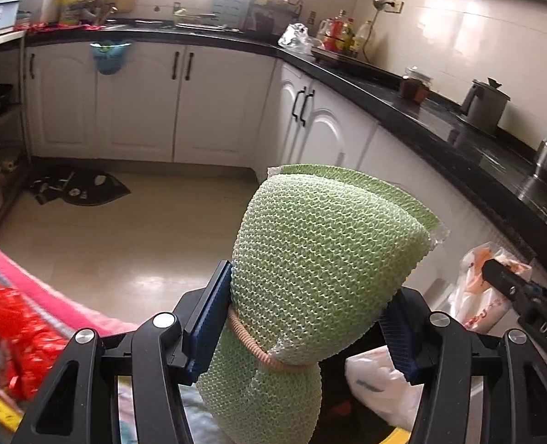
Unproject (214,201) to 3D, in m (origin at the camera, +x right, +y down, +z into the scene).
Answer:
(-0.287, -0.097, 1.350)

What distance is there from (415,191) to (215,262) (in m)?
0.82

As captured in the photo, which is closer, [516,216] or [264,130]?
[516,216]

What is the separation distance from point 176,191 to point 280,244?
1.35 m

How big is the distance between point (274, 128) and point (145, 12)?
116.3 cm

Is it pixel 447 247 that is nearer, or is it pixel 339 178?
pixel 339 178

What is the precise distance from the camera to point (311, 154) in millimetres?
824

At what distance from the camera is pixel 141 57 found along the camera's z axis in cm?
97.4

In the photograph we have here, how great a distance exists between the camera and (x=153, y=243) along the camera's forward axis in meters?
1.06

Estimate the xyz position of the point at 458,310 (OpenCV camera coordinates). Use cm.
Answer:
(14.8, 7.6, 18.6)

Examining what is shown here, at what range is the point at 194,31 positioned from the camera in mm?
1034

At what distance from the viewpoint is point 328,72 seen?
0.64 m

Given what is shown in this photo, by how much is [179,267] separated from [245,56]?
0.93 meters

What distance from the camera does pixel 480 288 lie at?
17.6cm

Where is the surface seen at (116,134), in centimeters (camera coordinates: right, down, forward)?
(-77.4, -40.3, 118.0)

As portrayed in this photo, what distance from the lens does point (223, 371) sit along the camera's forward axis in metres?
0.10

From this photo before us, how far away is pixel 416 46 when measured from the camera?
3.335 feet

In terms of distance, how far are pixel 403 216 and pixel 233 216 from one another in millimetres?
1239

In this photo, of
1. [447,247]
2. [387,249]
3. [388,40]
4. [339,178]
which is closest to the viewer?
[387,249]

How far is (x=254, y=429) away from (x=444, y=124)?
594 millimetres

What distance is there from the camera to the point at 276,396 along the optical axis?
8.8 cm

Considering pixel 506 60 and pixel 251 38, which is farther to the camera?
pixel 251 38

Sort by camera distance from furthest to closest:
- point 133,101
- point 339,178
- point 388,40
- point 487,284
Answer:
point 388,40
point 133,101
point 487,284
point 339,178
